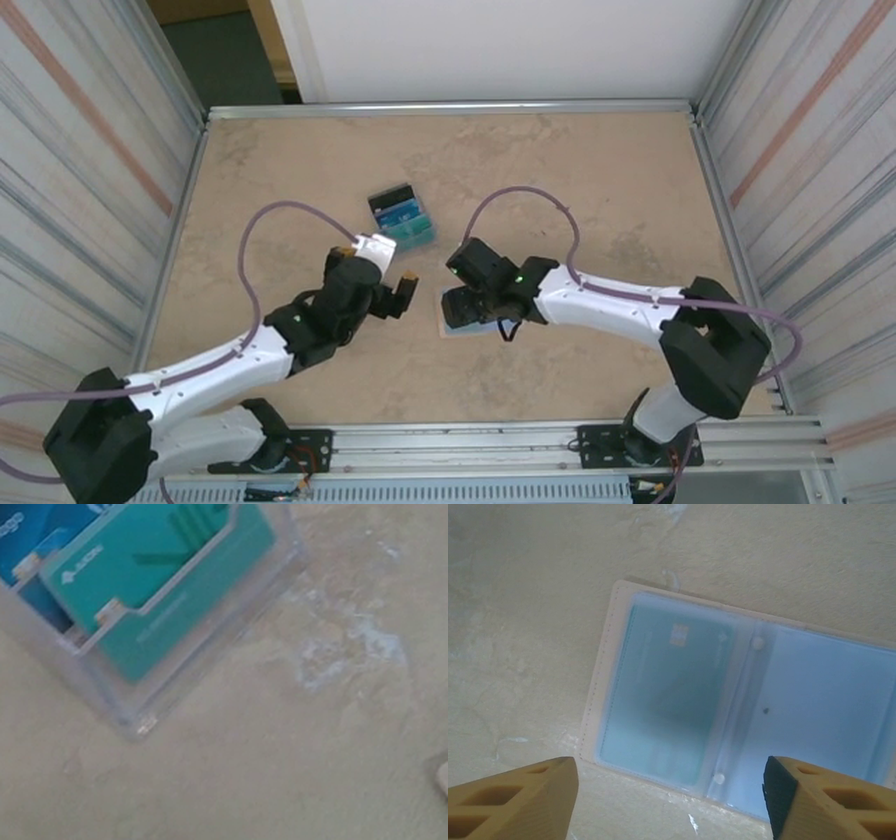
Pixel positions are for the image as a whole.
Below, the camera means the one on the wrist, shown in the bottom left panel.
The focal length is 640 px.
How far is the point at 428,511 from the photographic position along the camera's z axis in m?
0.278

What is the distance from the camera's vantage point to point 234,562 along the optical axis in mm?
253

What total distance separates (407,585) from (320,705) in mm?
63

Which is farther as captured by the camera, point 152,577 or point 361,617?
point 361,617

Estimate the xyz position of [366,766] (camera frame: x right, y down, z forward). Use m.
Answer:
(0.048, 0.032, 0.232)

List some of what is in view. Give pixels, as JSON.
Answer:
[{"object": "clear box", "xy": [260, 574]}]

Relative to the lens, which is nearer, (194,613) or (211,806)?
(211,806)

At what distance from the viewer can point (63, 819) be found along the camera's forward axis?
22.8 cm

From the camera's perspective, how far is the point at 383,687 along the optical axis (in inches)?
9.63

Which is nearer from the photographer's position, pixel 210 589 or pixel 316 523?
pixel 210 589

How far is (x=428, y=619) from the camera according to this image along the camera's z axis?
0.840 feet

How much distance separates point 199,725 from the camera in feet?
0.791

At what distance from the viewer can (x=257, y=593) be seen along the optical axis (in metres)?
0.260

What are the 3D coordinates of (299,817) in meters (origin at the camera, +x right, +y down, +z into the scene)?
(0.024, 0.048, 0.225)

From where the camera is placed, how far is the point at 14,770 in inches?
9.30

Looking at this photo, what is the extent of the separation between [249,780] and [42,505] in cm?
12.2

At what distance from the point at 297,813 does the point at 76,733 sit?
84 mm

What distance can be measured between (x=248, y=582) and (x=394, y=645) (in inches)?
2.36
